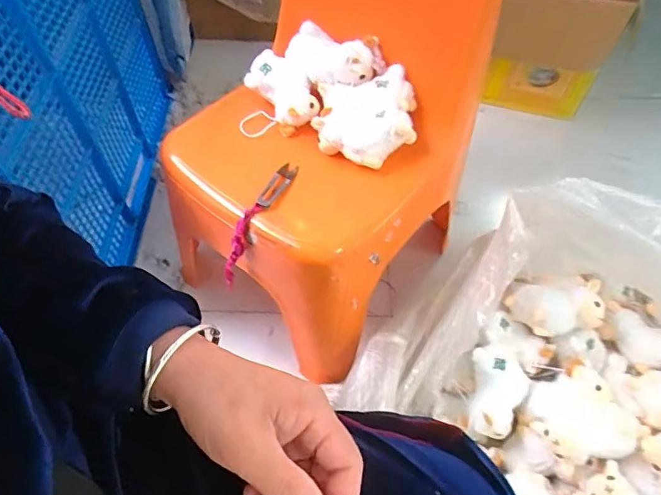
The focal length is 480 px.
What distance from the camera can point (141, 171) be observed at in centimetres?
97.0

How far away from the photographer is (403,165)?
64.1 centimetres

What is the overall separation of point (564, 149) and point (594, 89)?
14.6cm

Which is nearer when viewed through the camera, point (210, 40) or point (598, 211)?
point (598, 211)

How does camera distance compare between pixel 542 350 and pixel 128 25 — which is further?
pixel 128 25

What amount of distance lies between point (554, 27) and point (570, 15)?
0.161 feet

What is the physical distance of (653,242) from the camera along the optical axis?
58.7 centimetres

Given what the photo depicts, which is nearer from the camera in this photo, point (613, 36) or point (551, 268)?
point (551, 268)

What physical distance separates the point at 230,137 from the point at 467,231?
1.816 feet

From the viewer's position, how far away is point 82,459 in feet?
1.044

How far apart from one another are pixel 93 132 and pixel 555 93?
0.979 metres

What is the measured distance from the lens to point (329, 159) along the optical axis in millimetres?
663

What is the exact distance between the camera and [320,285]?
1.918 ft

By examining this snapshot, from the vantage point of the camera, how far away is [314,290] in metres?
0.594

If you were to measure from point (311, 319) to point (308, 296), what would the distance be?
4.8 cm

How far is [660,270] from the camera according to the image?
58.5 centimetres

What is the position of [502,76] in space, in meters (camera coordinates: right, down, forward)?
(0.384, -0.385, 1.092)

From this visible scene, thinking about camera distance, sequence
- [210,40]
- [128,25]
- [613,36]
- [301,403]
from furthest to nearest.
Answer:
[210,40] → [613,36] → [128,25] → [301,403]

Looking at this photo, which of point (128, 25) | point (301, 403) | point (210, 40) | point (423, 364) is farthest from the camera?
point (210, 40)

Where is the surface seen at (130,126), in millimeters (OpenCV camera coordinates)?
(-384, -232, 899)

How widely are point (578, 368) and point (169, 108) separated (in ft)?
3.127

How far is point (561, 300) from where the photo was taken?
713 millimetres

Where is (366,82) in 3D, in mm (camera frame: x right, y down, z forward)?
(47, -223, 646)
